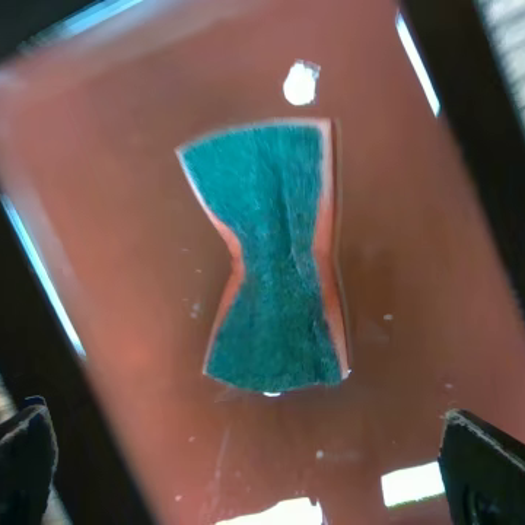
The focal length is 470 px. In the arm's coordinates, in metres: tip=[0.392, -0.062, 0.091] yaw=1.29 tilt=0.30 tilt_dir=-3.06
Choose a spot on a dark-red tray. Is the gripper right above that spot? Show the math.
Dark-red tray: pixel (423, 292)
Going straight down, the gripper lands at: (266, 334)
Gap right in the image ≈ 0.058 m
Gap up in the image ≈ 0.009 m
Image right, in the arm's axes = (cos(yaw), sin(yaw)) = (cos(1.29), sin(1.29)) = (0.277, 0.961)
Image up, in the arm's axes = (-sin(yaw), cos(yaw)) = (-0.961, 0.277)
Move = gap right · image right + gap up · image up = 0.058 · (0.277, 0.961) + 0.009 · (-0.961, 0.277) = (0.007, 0.058) m
New position = tip + move = (0.392, -0.062) + (0.007, 0.058) = (0.399, -0.004) m
Distance to move = √(0.007² + 0.058²) = 0.058 m
Lined up (within 0.02 m)? 0.058 ≥ 0.02, so no
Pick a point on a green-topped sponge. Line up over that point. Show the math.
Green-topped sponge: pixel (273, 263)
Going straight down, the gripper lands at: (266, 334)
Gap right in the image ≈ 0.003 m
Gap up in the image ≈ 0.024 m
Image right, in the arm's axes = (cos(yaw), sin(yaw)) = (cos(1.29), sin(1.29)) = (0.277, 0.961)
Image up, in the arm's axes = (-sin(yaw), cos(yaw)) = (-0.961, 0.277)
Move = gap right · image right + gap up · image up = 0.003 · (0.277, 0.961) + 0.024 · (-0.961, 0.277) = (-0.022, 0.010) m
New position = tip + move = (0.392, -0.062) + (-0.022, 0.010) = (0.370, -0.052) m
Distance to move = √((-0.022)² + 0.010²) = 0.024 m
Lined up before moving (within 0.02 m)? 0.024 ≥ 0.02, so no
